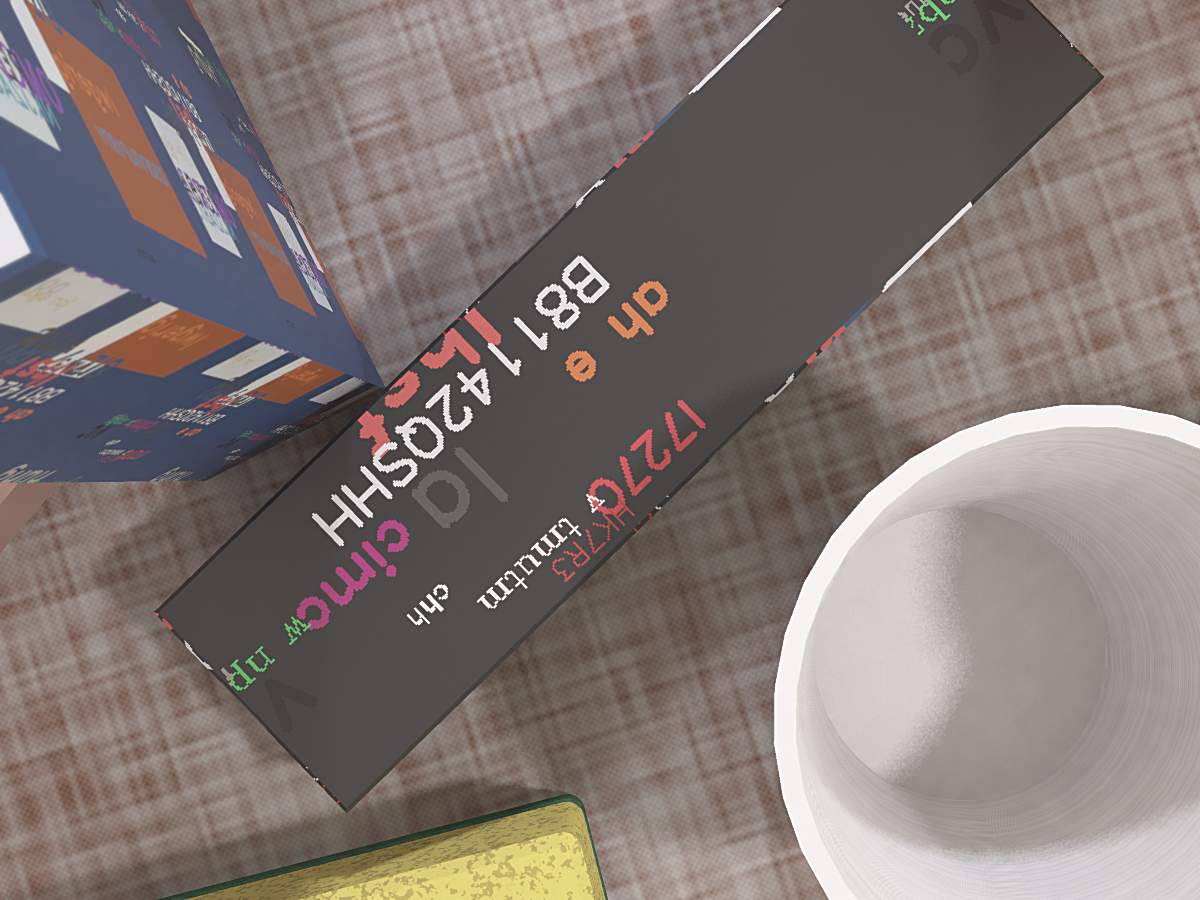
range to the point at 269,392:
23.2 centimetres
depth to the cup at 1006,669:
29.2 centimetres
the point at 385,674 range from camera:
26.2 centimetres
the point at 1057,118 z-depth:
26.3 centimetres
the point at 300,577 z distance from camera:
26.2 centimetres
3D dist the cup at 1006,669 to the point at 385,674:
11.7 centimetres
